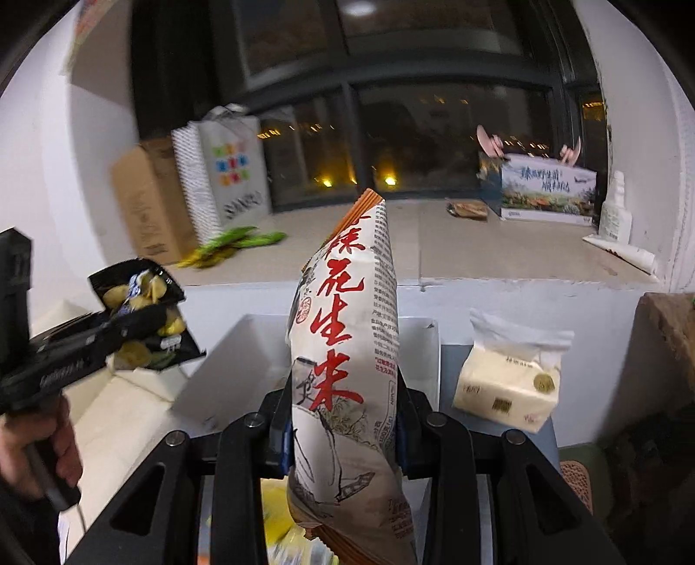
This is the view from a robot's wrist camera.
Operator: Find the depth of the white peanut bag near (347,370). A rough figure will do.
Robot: 8 centimetres
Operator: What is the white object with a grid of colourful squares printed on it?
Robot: It is a shopping bag standing on the windowsill.
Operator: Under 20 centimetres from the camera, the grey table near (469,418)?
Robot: Nope
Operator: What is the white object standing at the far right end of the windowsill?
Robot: A plastic bottle
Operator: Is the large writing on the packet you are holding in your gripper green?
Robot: No, the large writing on that packet is red.
